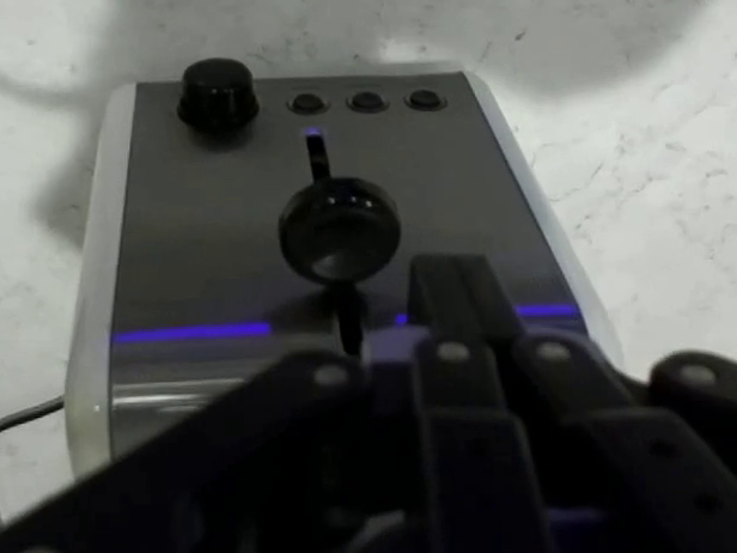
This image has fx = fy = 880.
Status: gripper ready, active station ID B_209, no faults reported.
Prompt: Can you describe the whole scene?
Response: A metallic appliance with pale sides, which looks like a toaster, lies on a light marbled surface. It has a black knob, a row of three small buttons and a round black lever in a slot. Dark gripper fingers reach in from the bottom of the view.

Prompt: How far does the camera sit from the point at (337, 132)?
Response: roughly 30.7 cm

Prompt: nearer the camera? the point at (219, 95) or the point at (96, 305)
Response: the point at (96, 305)

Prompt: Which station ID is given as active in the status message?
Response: The active station ID is B_209.

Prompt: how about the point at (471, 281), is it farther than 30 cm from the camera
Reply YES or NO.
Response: NO

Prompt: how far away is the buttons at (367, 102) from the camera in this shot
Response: roughly 32.3 cm

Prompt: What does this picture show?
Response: It shows a dark robot gripper in front of a grey appliance with a lever, a knob and buttons on a marbled surface.

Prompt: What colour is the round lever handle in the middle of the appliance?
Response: The lever handle is black.

